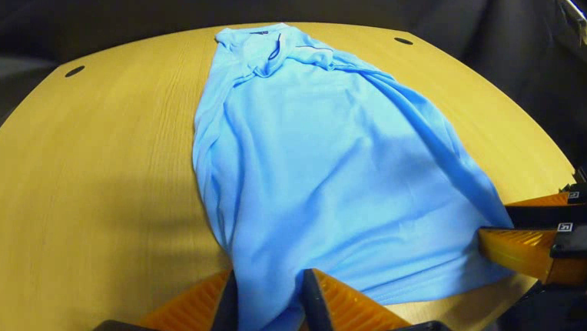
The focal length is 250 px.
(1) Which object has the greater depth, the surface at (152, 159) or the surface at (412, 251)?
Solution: the surface at (152, 159)
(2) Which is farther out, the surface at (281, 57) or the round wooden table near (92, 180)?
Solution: the surface at (281, 57)
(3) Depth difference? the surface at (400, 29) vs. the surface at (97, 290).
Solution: 52.7 cm
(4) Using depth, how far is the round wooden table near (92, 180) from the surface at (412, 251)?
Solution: 28.2 cm
